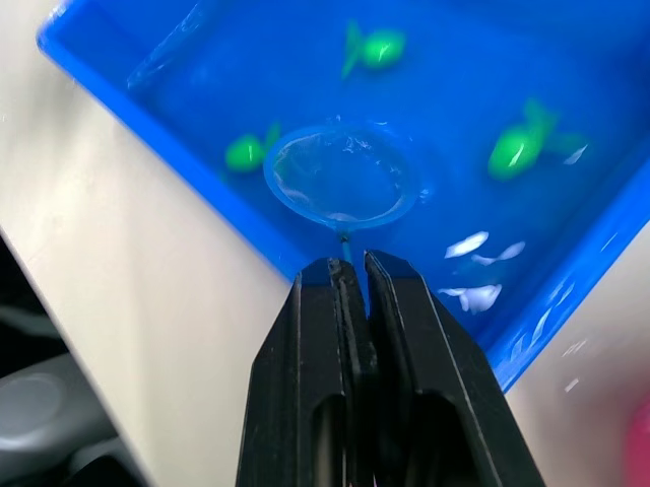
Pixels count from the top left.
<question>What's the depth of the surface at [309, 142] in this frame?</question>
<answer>around 17.7 cm</answer>
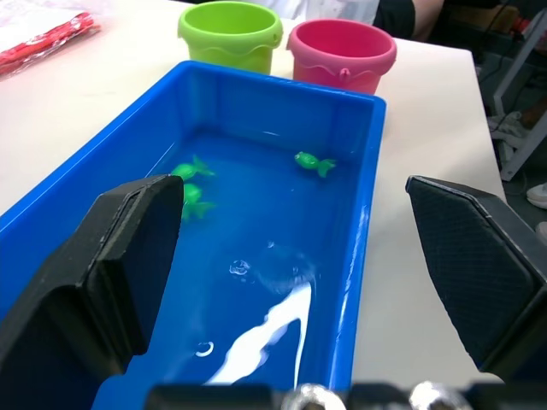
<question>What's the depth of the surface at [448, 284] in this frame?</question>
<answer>around 7.8 cm</answer>
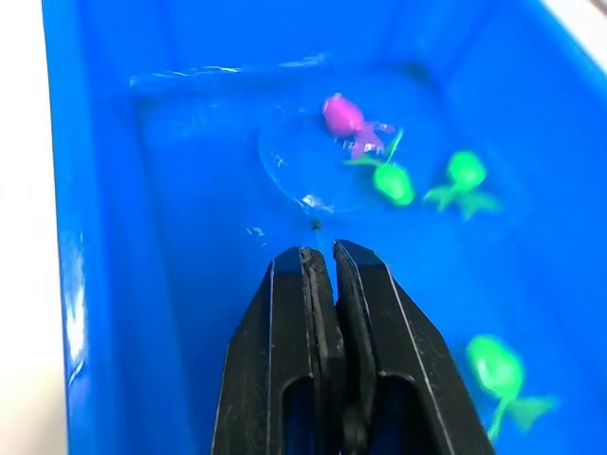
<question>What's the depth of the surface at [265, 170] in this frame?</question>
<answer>around 18.3 cm</answer>
